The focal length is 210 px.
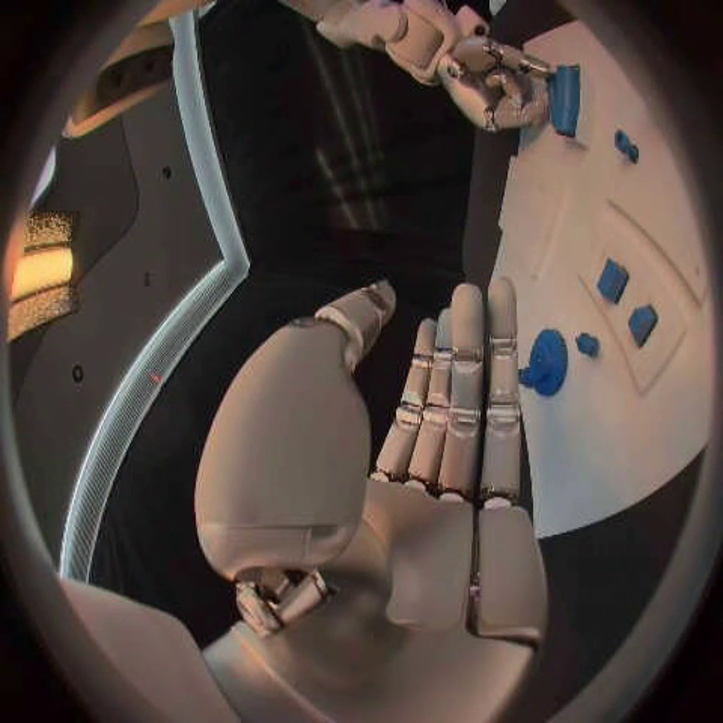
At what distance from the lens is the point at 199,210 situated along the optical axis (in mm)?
1283

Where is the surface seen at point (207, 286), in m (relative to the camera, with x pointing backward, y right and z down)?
(-1.301, -1.248, -0.474)

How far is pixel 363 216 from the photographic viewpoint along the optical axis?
1.064m

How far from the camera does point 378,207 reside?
99.8 cm

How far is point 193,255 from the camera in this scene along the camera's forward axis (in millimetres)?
1268

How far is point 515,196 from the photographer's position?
21.6cm

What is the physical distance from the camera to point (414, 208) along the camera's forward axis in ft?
2.982

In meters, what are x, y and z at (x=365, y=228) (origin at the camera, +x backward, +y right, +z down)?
(-1.092, 0.006, -0.620)

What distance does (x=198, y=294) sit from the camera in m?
1.227

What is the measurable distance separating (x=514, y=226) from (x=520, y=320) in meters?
0.116

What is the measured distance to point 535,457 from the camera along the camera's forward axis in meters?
0.179

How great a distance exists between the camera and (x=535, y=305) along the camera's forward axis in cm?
20.4

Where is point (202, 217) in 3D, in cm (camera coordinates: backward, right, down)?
(-131.5, -144.8, -103.3)
